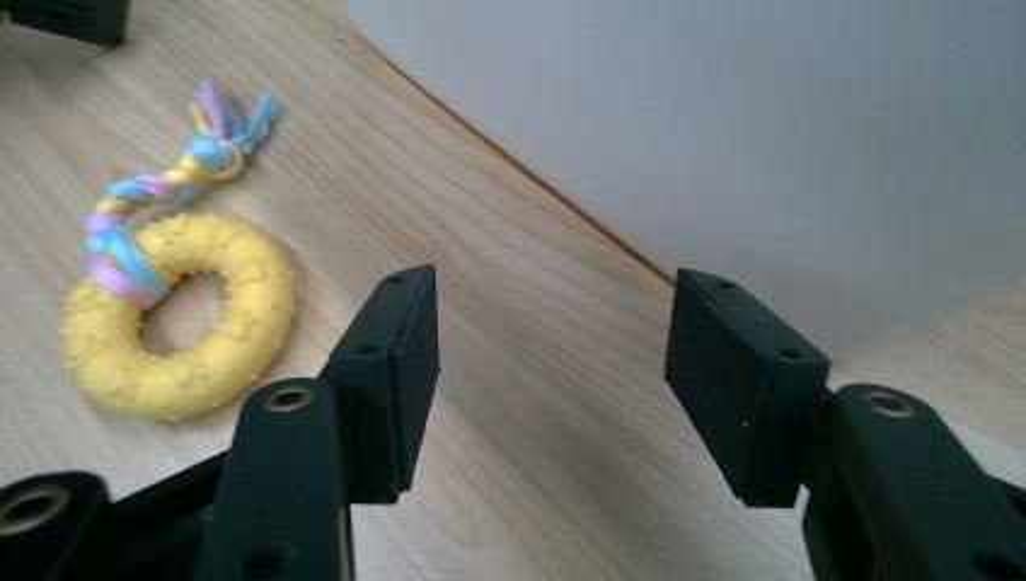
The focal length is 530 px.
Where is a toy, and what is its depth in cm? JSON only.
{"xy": [158, 388], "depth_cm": 15.0}
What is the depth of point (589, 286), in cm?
17.6
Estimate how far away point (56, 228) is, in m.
0.198
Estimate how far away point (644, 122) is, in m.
0.136
